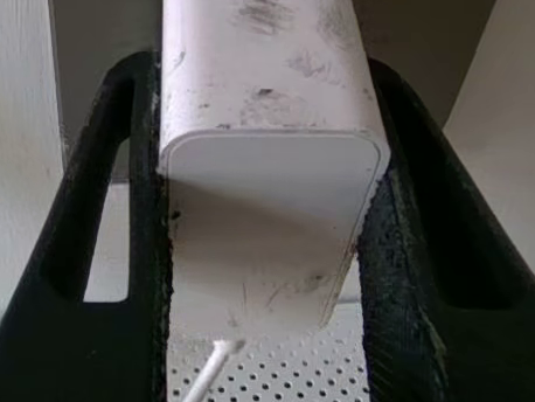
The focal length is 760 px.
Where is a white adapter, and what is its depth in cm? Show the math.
Pixel: (272, 129)
Edges: (160, 129), (382, 129)
Span in pixels = 382 − 160 = 222 px
Actual span ≈ 2.8 cm
Distance from the camera = focal length × actual span ÷ span in pixels = 760 × 2.8 ÷ 222 = 9.6 cm
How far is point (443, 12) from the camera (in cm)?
15.0
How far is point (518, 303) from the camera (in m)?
0.082
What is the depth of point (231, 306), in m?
0.122
